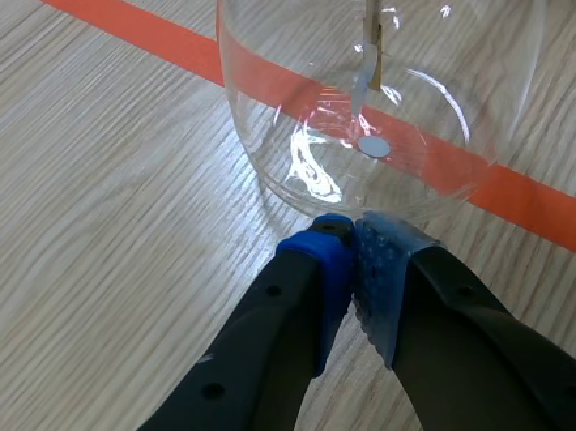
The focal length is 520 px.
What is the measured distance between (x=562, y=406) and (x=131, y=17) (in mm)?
237

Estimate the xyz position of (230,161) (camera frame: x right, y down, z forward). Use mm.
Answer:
(-22, -21, 197)

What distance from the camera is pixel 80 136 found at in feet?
0.693

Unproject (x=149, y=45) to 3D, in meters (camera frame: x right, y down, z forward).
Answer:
(-0.062, -0.076, 0.232)

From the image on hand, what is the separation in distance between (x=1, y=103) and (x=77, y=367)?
0.126m

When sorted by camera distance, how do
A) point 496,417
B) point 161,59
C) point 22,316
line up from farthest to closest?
1. point 161,59
2. point 22,316
3. point 496,417

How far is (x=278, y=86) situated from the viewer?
20.7 centimetres

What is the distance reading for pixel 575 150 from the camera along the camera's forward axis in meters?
0.183

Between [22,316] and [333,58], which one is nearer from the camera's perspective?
[22,316]

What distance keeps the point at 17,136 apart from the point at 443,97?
0.173m

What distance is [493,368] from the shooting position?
8.7 cm

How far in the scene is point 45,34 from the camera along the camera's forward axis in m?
0.244

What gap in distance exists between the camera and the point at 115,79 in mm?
224

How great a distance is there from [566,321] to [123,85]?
0.629 ft

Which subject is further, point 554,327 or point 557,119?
point 557,119

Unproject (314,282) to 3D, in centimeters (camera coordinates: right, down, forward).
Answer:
(0.6, 1.5, 11.7)

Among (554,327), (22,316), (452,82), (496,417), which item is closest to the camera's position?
(496,417)

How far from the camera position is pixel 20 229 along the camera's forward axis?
194 millimetres

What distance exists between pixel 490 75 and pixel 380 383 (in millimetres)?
131

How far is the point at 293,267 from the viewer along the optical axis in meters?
0.118

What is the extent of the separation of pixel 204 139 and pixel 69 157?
5.4 cm

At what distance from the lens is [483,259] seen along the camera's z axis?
6.61 inches

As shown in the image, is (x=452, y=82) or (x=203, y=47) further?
(x=203, y=47)
